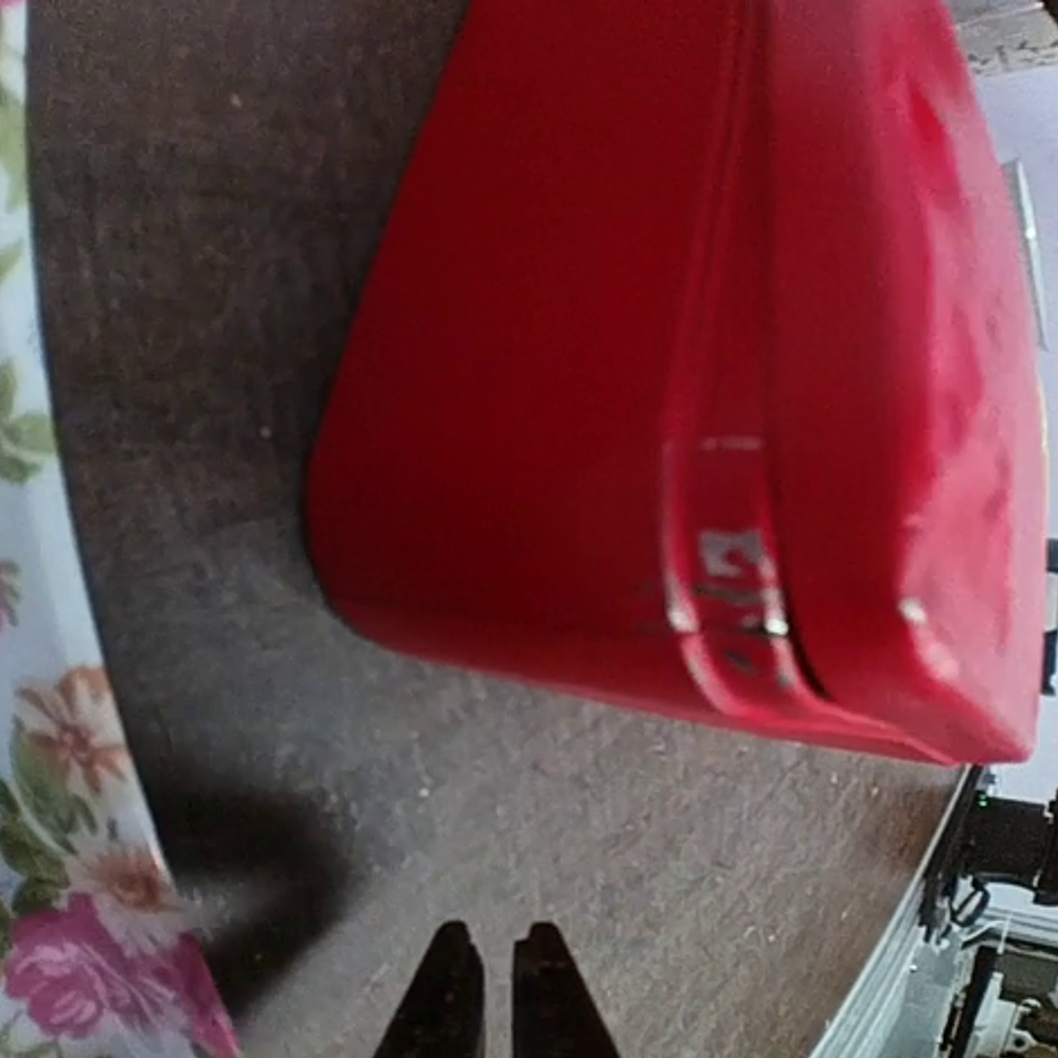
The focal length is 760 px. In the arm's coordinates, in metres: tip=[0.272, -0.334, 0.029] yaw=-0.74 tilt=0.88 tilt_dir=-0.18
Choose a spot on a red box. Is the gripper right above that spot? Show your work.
Red box: at (680, 444)
Where the gripper would land: (405, 908)
Offset right in the picture ≈ -0.018 m (as if seen from straight overhead; perspective puts the point's pixel right of the landing spot)
Offset up in the picture ≈ 0.062 m
Picture right, in the arm's axes = (cos(yaw), sin(yaw)) = (cos(-0.74), sin(-0.74)) = (0.738, -0.674)
Picture up, in the arm's axes = (-sin(yaw), cos(yaw)) = (0.674, 0.738)
Move = offset right · picture right + offset up · picture up = -0.018 · (0.738, -0.674) + 0.062 · (0.674, 0.738) = (0.029, 0.058) m
Goal = tip + move = (0.272, -0.334) + (0.029, 0.058) = (0.301, -0.276) m
Length of the move = √(0.029² + 0.058²) = 0.065 m
Lined up (within 0.02 m)? 0.065 ≥ 0.02, so no
